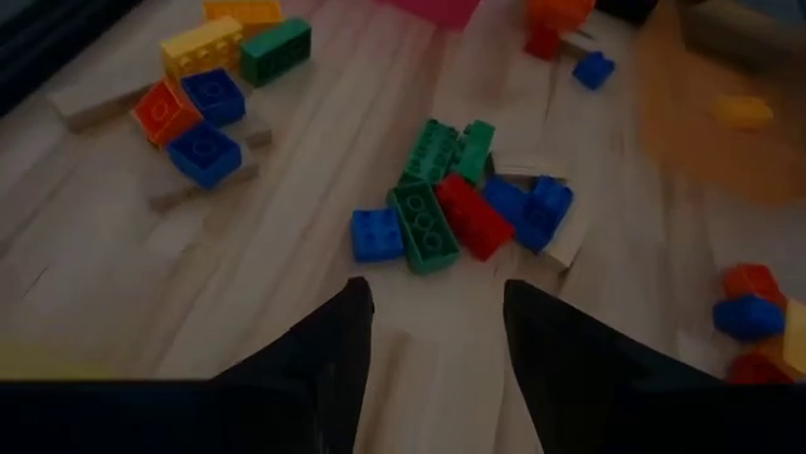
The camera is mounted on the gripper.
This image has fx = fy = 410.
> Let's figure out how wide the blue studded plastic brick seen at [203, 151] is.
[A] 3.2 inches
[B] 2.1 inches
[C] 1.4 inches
C
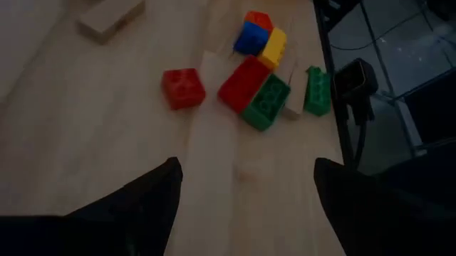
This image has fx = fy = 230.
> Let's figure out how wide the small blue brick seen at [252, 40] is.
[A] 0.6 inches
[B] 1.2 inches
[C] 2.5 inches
B
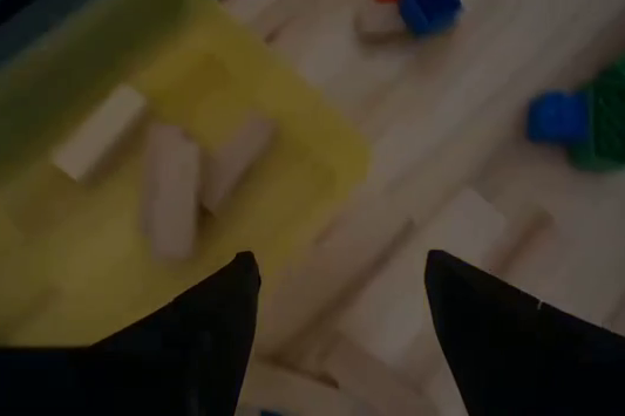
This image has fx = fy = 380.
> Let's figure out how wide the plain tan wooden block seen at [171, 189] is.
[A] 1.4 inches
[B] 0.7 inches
A
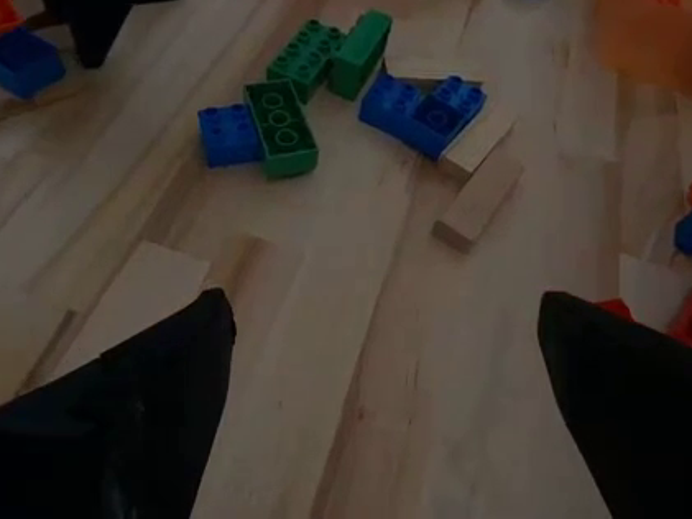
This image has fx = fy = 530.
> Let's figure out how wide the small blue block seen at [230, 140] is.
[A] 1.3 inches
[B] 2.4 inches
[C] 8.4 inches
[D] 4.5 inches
A
